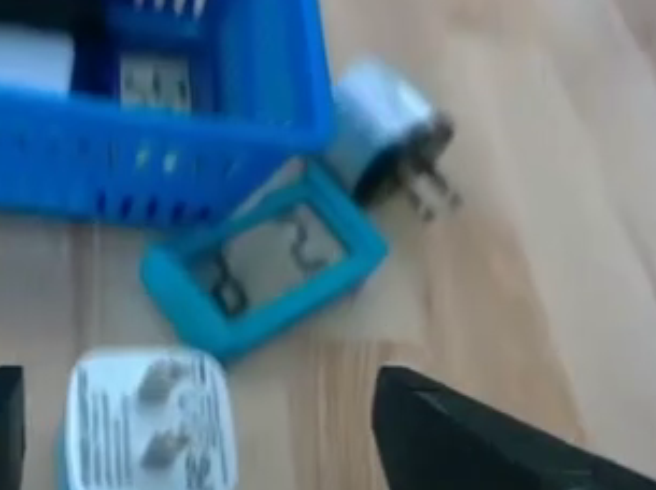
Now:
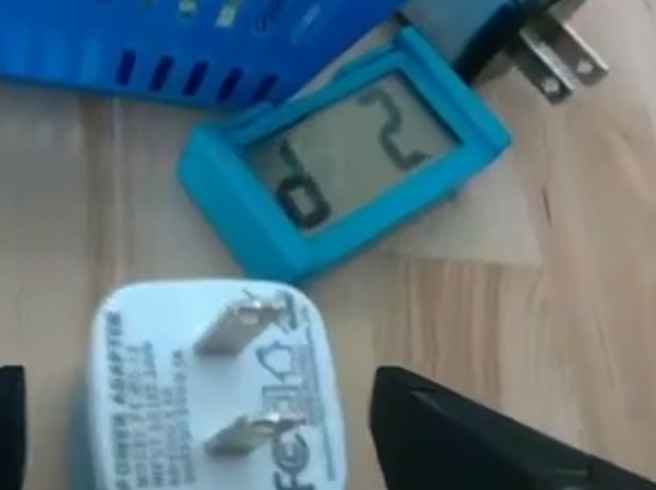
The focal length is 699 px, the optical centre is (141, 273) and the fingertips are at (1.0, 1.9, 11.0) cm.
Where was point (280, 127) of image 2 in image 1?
[218, 241]
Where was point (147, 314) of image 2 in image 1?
[104, 371]
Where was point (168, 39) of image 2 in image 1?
[128, 183]
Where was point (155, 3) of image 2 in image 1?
[116, 161]
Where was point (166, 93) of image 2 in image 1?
[131, 219]
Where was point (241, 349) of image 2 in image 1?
[167, 395]
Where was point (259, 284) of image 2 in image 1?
[180, 350]
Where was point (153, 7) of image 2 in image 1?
[115, 164]
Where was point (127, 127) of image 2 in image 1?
[104, 242]
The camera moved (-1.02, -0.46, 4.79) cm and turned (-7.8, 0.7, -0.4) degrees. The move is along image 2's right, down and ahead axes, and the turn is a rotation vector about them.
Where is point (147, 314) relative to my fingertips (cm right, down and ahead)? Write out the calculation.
Same point in image 1: (104, 371)
Lens distortion: small
Without the rotation = (104, 371) rotated by (7.8, -0.7, 0.4) degrees = (95, 275)
Disparity in x = 95 - 147 = -52 px
Pixels from centre = 95 - 141 = -46 px
Depth = (focal length · move right - pixels from centre · move ahead) / disparity = (699 · (-1.02) - (-46) · 4.79) / (-52) = (-712.98 - (-220.34)) / (-52) = -492.64 / (-52) = 9.5 cm
Right of the camera = (x - centre x) · depth / focal length = (147 - 141) · 9.5 / 699 = 0.1 cm
Down from the camera = (y - centre y) · depth / focal length = (314 - 273) · 9.5 / 699 = 0.6 cm
From the fingertips = (right, down, depth) - fingertips = (0.1, 0.6, 9.5) - (1.0, 1.9, 11.0) = (-0.9, -1.3, -1.5) cm
Would closing now pinch that exact spot? maybe
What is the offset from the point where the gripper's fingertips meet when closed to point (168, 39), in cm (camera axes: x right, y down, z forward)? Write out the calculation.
Same point in image 1: (128, 183)
Lens distortion: small
Without the rotation = (128, 183) rotated by (7.8, -0.7, 0.4) degrees = (120, 84)
Disparity in x = 120 - 168 = -48 px
Pixels from centre = 120 - 141 = -21 px
Depth = (focal length · move right - pixels from centre · move ahead) / disparity = (699 · (-1.02) - (-21) · 4.79) / (-48) = (-712.98 - (-100.59)) / (-48) = -612.39 / (-48) = 12.8 cm
Right of the camera = (x - centre x) · depth / focal length = (168 - 141) · 12.8 / 699 = 0.5 cm
Down from the camera = (y - centre y) · depth / focal length = (39 - 273) · 12.8 / 699 = -4.3 cm
From the fingertips = (right, down, depth) - fingertips = (0.5, -4.3, 12.8) - (1.0, 1.9, 11.0) = (-0.5, -6.2, 1.8) cm
Would closing now pinch that exact spot? no
